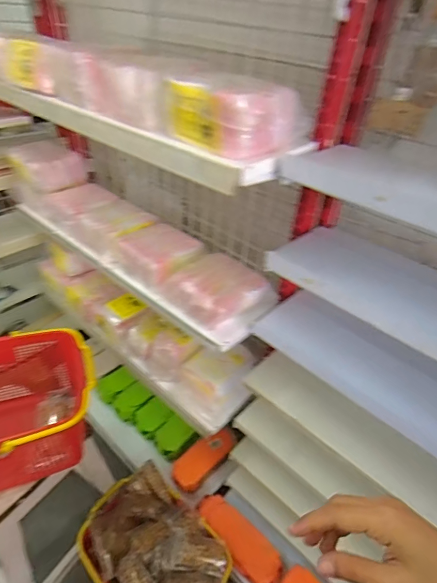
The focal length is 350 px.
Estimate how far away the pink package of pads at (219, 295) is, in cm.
80.2
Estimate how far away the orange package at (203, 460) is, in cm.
126.6
